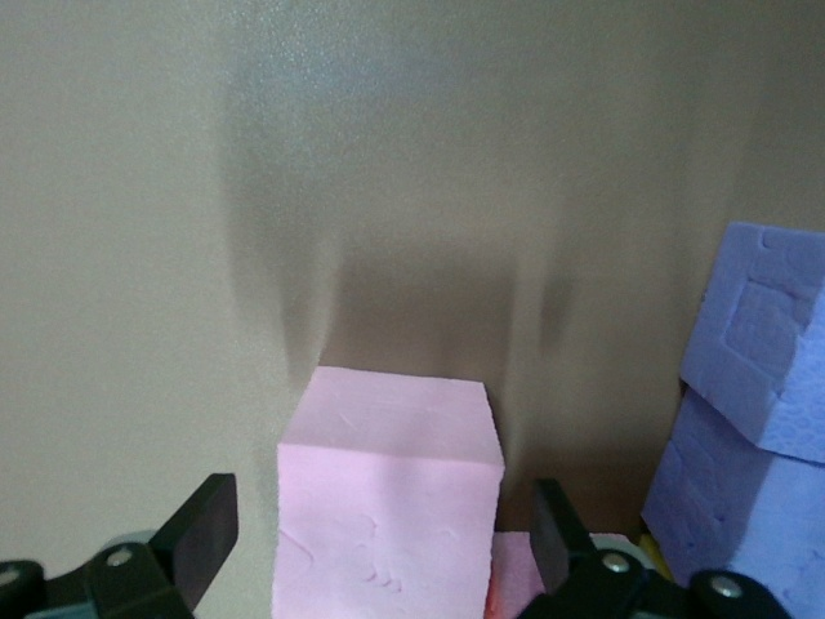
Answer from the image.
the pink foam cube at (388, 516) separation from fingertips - 3 cm.
